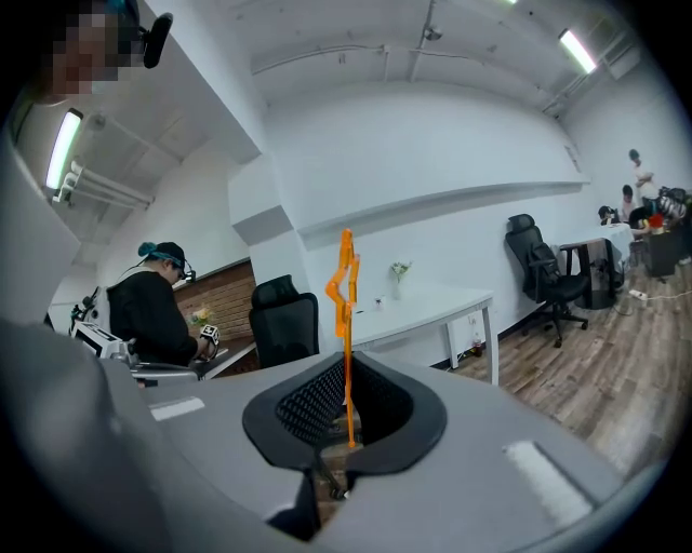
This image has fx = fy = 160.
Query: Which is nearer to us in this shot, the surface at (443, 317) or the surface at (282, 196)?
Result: the surface at (443, 317)
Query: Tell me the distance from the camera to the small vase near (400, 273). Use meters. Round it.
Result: roughly 1.2 meters
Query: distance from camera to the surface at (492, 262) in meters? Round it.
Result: roughly 1.2 meters
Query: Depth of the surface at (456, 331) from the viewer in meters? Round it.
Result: roughly 1.2 meters
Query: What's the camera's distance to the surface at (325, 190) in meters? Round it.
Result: roughly 1.2 meters
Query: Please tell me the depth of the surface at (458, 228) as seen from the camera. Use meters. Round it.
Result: roughly 1.3 meters
